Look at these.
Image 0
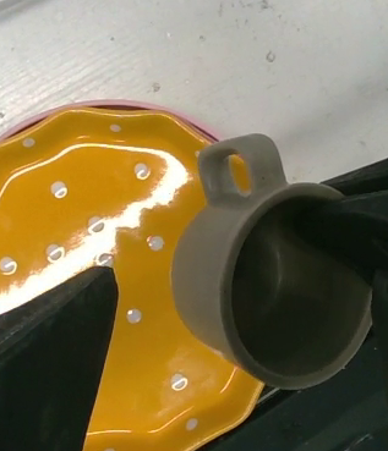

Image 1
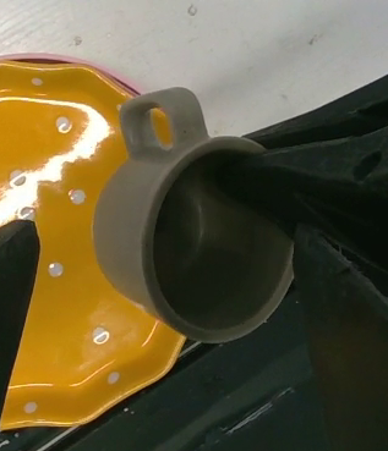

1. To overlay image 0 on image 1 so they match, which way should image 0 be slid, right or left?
left
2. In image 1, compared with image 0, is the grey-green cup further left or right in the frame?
left
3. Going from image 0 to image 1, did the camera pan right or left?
right
